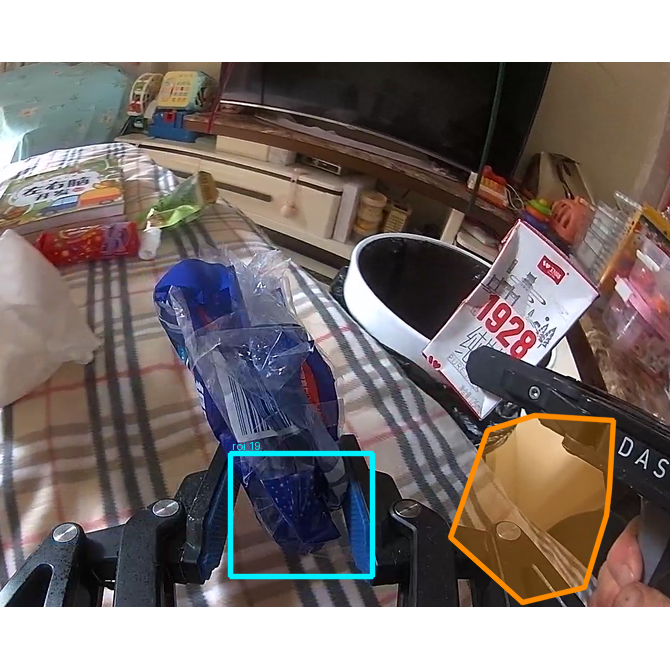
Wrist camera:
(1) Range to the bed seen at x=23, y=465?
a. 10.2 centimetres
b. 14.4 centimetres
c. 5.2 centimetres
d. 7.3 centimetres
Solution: a
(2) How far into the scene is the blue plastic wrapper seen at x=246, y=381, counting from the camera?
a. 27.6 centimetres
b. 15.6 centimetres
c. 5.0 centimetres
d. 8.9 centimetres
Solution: d
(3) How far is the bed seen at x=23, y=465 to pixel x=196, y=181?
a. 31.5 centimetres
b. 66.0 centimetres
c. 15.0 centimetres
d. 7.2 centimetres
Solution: a
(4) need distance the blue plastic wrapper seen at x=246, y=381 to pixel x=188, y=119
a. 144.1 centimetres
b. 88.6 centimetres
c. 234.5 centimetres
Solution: a
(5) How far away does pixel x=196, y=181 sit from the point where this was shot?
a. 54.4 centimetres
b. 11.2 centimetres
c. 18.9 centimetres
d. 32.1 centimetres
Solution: d
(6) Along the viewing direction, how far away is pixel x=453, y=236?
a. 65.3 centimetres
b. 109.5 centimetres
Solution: b
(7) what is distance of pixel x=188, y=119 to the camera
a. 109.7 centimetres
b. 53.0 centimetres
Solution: a
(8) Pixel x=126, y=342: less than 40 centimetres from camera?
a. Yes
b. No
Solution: a
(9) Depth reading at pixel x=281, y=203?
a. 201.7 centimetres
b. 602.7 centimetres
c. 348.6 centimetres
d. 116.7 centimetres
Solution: d
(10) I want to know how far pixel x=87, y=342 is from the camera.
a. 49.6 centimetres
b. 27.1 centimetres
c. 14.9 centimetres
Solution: c
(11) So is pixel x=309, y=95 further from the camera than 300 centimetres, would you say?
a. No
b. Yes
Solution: a
